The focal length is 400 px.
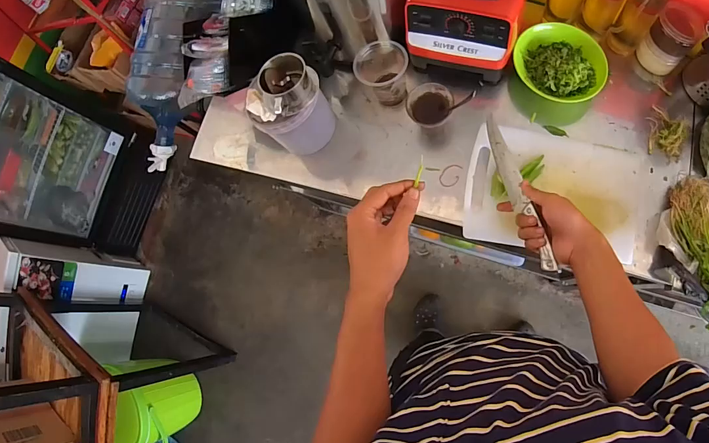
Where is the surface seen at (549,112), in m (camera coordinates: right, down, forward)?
(0.369, -0.221, 0.702)

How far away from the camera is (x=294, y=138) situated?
73.1 cm

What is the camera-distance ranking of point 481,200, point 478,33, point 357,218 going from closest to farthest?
point 357,218
point 478,33
point 481,200

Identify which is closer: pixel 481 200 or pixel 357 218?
pixel 357 218

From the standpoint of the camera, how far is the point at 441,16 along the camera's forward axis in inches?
22.92

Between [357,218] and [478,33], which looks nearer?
[357,218]

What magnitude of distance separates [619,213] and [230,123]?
770 mm

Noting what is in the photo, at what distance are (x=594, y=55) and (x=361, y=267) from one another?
56.5 centimetres

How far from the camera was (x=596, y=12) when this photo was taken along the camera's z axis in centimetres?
56.1

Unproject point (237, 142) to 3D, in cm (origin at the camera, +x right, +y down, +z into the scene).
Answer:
(-24.4, -15.8, 78.9)

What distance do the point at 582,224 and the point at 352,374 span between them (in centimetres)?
34.6

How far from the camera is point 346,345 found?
0.419 meters

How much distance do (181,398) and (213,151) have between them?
3.663 feet

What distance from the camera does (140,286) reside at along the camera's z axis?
163.6cm

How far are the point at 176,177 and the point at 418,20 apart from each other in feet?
4.980

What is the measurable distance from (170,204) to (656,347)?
6.033 feet

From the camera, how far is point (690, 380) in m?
0.260

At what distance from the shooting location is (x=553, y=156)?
2.029 feet

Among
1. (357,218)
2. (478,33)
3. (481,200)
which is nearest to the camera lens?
(357,218)

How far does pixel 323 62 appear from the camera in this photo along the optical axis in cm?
65.9

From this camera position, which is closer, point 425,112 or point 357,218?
point 357,218

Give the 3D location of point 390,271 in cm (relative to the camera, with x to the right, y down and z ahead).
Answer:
(3.8, 5.3, 43.0)

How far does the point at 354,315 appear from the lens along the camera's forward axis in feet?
1.392
